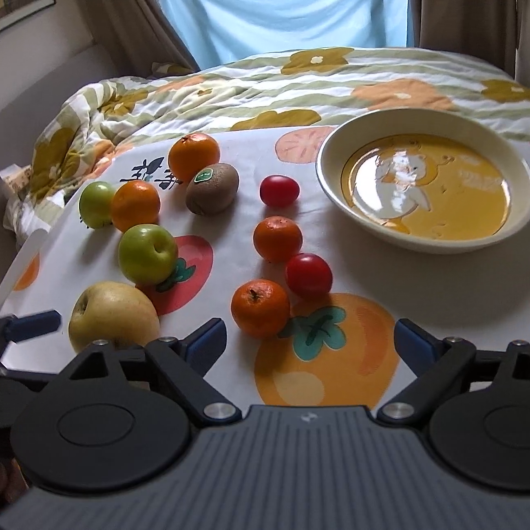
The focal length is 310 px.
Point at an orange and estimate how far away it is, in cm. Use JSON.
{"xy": [277, 236], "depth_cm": 22.1}
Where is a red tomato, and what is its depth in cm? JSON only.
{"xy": [309, 277], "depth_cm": 19.9}
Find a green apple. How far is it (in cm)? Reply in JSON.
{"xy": [148, 255], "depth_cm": 21.5}
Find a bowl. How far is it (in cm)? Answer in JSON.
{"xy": [375, 126], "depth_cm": 30.3}
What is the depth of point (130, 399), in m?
0.054
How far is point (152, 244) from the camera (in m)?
0.219
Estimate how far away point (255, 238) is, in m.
0.230
